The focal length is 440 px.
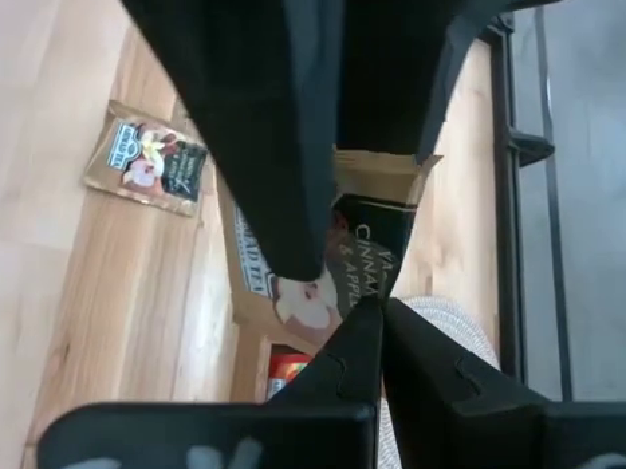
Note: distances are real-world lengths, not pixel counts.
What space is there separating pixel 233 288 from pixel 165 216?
0.650 ft

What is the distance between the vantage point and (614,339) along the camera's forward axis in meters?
2.13

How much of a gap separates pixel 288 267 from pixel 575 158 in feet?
8.82

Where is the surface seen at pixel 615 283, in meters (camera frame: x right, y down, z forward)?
(1.633, 0.264, 2.242)

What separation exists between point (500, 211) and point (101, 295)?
40.6 cm

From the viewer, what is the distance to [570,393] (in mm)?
1892

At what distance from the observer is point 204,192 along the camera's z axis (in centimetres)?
33.7

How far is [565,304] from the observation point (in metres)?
2.01

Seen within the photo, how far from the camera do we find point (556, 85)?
7.774ft

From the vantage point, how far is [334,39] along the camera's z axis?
0.07 metres

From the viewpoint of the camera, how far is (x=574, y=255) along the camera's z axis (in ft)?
6.96

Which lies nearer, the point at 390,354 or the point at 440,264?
the point at 390,354

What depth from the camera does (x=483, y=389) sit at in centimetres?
6.1

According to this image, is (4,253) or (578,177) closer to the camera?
(4,253)

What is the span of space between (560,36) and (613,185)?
0.94 meters

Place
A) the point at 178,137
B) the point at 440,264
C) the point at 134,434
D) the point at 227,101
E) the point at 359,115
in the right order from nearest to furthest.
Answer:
the point at 134,434
the point at 227,101
the point at 359,115
the point at 178,137
the point at 440,264

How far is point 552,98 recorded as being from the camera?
91.29 inches

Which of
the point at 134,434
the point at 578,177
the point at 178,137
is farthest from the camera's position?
the point at 578,177

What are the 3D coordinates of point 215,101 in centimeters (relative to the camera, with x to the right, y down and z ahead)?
(-1.5, -2.1, 6.9)

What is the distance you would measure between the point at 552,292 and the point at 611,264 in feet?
1.91

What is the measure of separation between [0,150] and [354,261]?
272 mm

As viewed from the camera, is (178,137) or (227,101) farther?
(178,137)

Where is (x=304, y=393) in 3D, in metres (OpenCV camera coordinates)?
(-0.001, 0.022, 0.061)
